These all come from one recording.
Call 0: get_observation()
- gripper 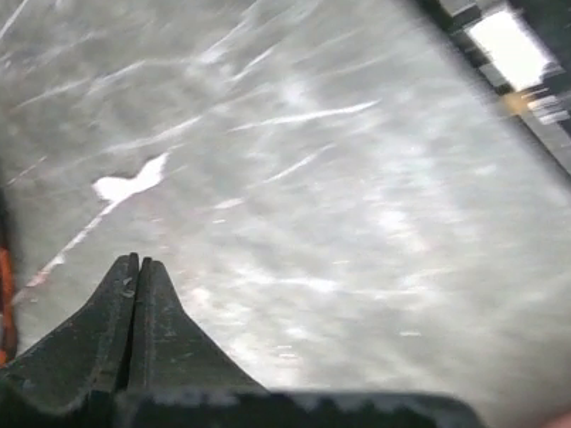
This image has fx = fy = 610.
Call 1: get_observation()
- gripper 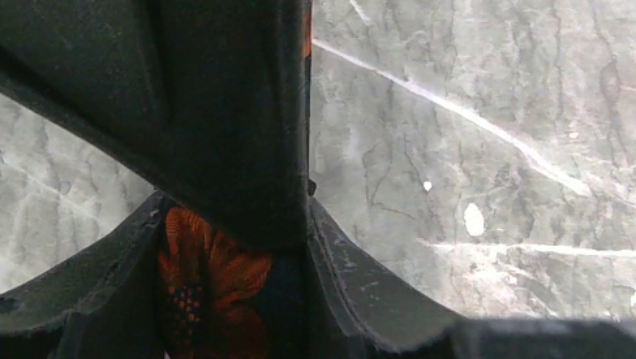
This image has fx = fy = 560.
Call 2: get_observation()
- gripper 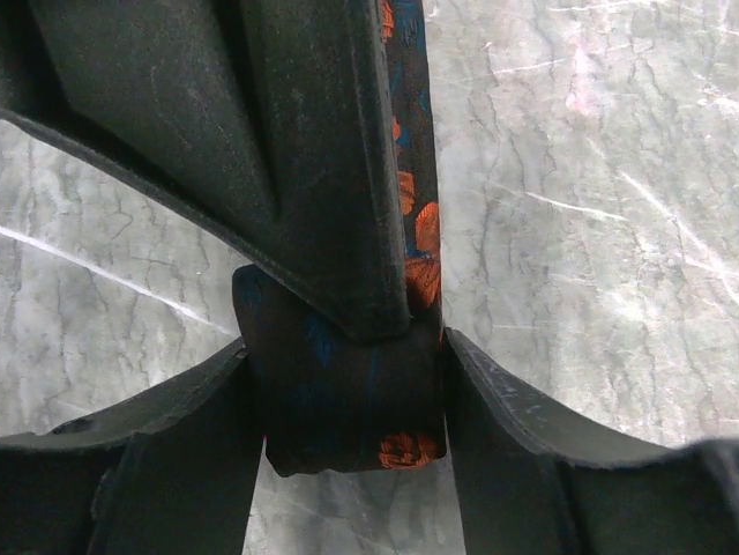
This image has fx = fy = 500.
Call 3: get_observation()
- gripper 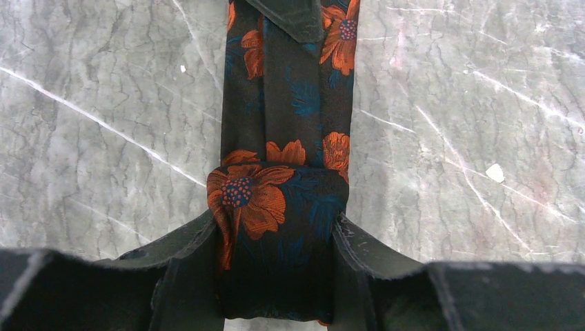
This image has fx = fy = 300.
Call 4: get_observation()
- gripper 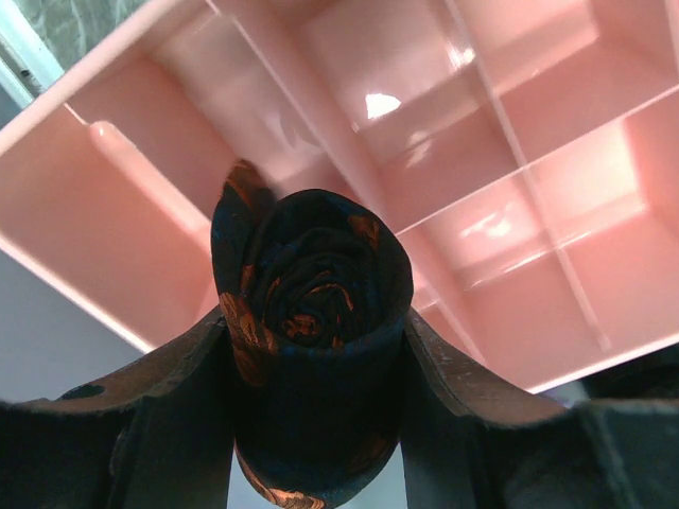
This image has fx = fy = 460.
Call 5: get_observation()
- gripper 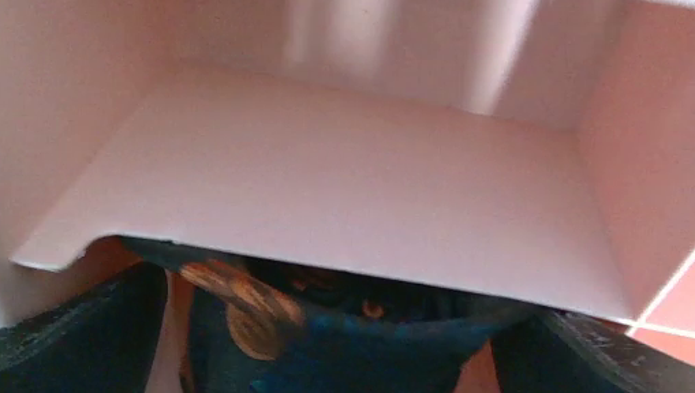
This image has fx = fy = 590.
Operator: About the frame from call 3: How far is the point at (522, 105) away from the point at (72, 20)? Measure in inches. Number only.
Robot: 10
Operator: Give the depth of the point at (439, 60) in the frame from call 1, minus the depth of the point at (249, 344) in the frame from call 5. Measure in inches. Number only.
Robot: 2
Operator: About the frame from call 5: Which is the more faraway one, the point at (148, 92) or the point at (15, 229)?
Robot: point at (148, 92)
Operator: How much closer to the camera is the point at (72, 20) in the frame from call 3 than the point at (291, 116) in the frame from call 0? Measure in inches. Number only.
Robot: 3
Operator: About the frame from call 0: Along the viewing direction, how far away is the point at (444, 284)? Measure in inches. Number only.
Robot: 10
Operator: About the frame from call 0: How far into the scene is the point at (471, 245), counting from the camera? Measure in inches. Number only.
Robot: 10
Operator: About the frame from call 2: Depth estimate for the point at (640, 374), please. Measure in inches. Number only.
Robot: 6
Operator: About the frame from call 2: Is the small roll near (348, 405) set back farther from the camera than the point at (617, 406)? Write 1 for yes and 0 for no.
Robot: 0
